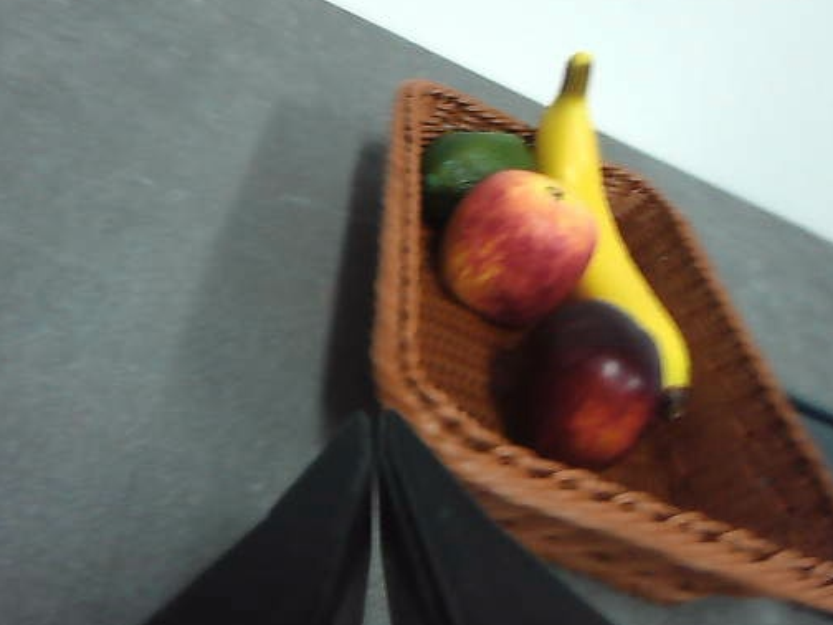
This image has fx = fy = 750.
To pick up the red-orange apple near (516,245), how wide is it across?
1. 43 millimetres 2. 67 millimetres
2
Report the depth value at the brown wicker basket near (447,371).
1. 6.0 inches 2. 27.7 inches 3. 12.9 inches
3
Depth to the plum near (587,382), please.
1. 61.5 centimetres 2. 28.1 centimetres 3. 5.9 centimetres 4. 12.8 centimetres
2
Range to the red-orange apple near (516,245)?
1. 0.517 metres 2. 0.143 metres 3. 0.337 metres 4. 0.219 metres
3
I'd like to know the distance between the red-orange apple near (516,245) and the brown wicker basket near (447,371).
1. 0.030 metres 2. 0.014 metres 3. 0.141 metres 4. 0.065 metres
4
